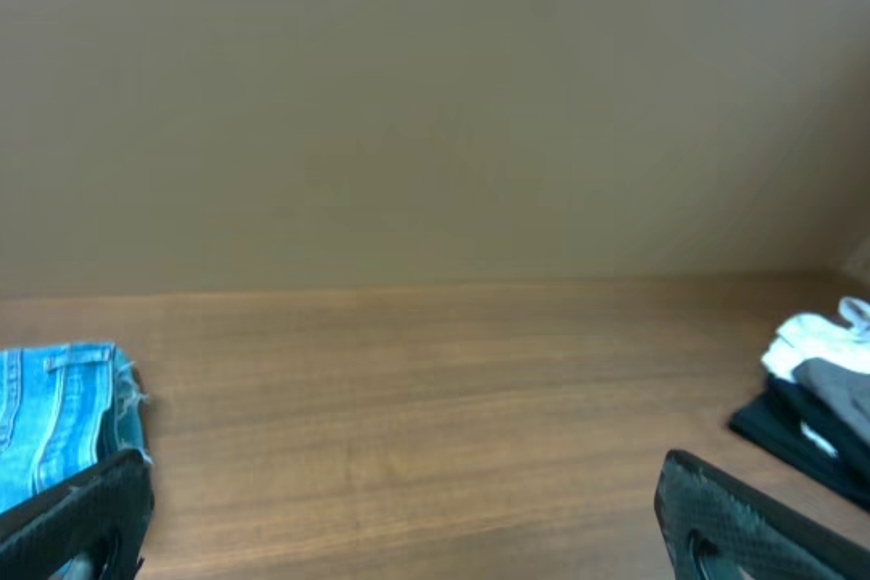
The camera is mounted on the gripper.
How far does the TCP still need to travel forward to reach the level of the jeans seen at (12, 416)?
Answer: about 23.7 centimeters
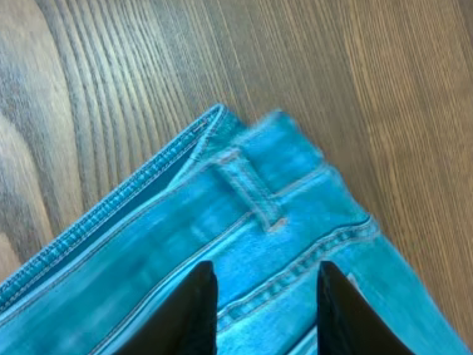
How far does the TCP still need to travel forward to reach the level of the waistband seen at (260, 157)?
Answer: about 14.4 centimeters
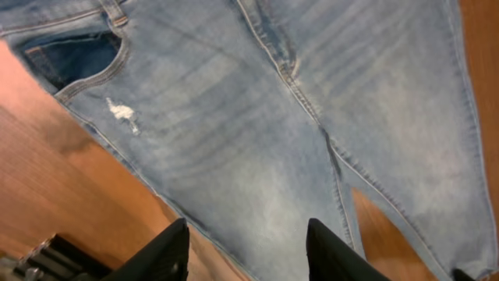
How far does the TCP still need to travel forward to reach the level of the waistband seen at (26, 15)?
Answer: about 17.2 centimeters
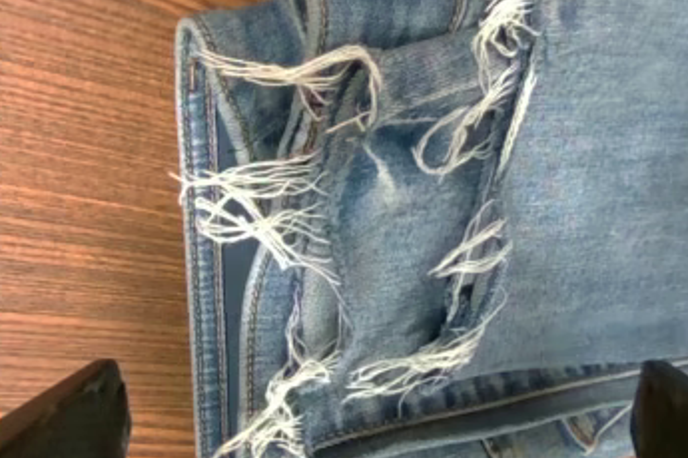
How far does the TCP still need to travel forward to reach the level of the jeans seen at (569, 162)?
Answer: about 12.5 centimeters
